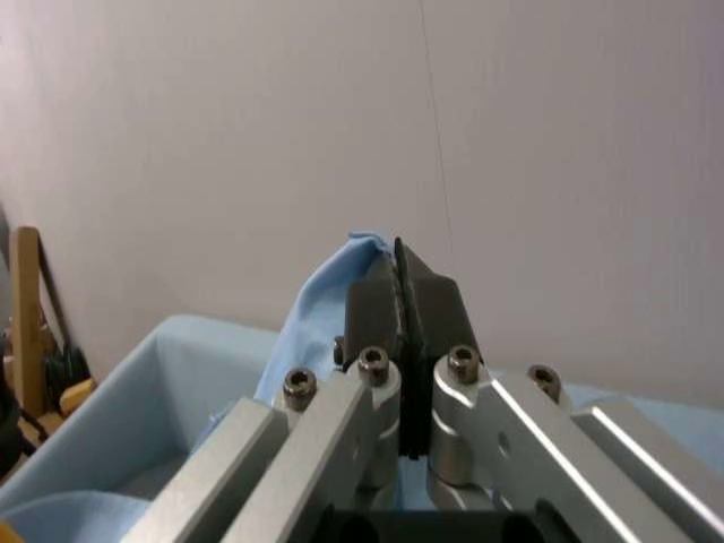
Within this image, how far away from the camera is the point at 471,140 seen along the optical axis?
54.3 centimetres

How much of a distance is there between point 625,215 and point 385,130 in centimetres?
35.2

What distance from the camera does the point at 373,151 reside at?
0.635 metres

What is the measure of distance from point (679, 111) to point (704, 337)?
192 millimetres

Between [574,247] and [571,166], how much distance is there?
8.0cm

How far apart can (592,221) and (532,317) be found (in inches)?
5.30

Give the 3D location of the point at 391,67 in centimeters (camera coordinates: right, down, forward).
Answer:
(5.1, -24.4, 57.6)

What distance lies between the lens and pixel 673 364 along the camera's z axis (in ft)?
1.431

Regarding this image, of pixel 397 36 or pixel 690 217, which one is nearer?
pixel 690 217

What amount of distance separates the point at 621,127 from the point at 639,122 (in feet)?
0.056

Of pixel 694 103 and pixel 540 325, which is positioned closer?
pixel 694 103

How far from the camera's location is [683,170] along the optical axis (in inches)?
15.51

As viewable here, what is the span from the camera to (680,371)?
43.3cm

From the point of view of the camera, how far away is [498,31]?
48.0cm

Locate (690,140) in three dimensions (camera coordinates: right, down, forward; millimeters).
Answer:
(352, -106, 386)

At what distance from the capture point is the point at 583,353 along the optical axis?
50.7cm

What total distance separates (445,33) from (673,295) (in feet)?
1.252

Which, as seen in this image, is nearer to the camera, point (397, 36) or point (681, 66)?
point (681, 66)

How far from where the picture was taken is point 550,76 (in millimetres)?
458

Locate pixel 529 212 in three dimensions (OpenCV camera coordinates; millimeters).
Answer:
(240, -65, 515)

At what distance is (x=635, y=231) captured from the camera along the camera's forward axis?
43.6cm
